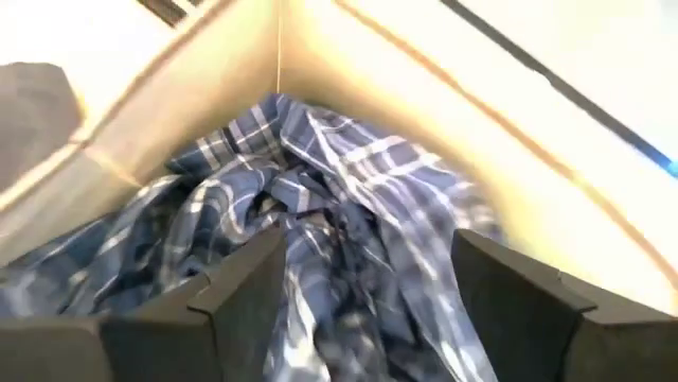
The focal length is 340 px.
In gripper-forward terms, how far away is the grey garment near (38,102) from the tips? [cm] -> Roughly 20.9 centimeters.
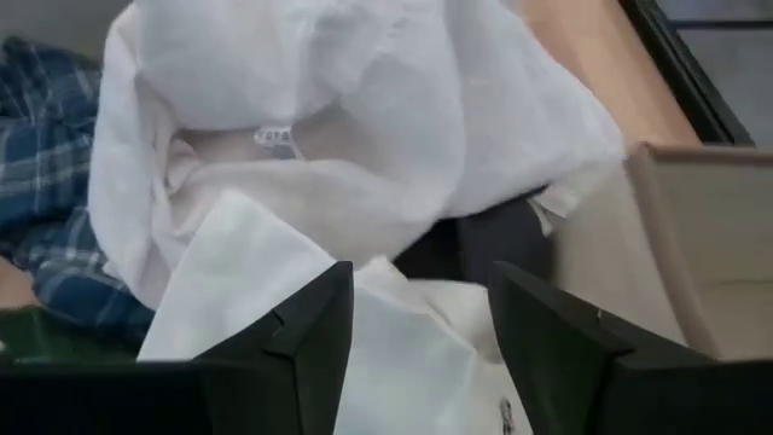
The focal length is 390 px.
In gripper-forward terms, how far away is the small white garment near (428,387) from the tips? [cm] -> Roughly 3.1 centimeters.
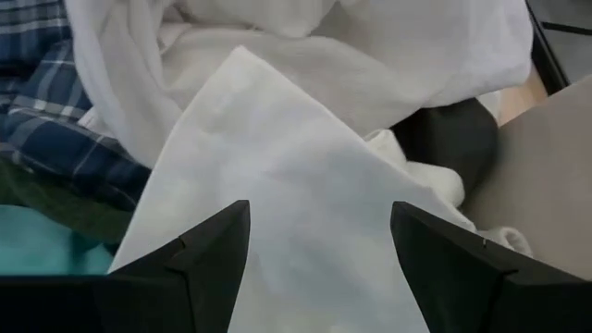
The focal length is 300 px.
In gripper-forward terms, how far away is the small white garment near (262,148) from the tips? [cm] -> Roughly 3.1 centimeters.
